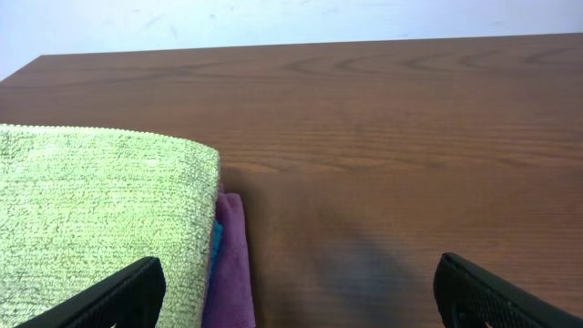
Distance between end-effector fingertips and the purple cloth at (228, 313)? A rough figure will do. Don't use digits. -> Thirteen centimetres
